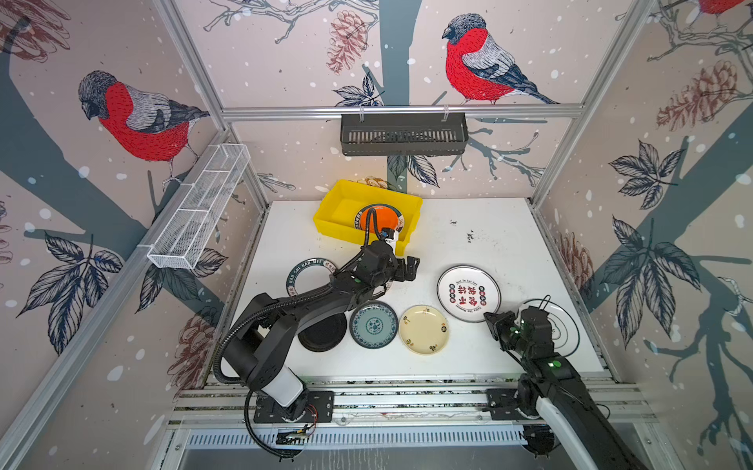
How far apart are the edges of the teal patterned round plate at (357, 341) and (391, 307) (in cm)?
14.7
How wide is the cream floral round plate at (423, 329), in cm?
15.8
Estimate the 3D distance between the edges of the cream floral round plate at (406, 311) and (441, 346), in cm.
14.4
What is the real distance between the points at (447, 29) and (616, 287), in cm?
89.6
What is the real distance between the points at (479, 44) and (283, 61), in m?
0.594
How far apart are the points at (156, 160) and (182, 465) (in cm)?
74.5
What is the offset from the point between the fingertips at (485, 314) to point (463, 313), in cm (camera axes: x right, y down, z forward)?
-6.8, -0.2, 0.0
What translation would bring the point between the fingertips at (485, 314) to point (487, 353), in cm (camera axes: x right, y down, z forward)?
-0.7, 10.2, -3.5
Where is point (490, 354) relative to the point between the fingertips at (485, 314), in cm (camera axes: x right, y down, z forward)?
0.0, 10.2, -4.2
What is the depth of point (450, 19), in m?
0.803
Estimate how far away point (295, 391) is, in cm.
62.3
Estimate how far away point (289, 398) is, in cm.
61.5
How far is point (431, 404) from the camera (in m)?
0.754
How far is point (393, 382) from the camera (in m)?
0.806
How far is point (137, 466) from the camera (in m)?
0.674
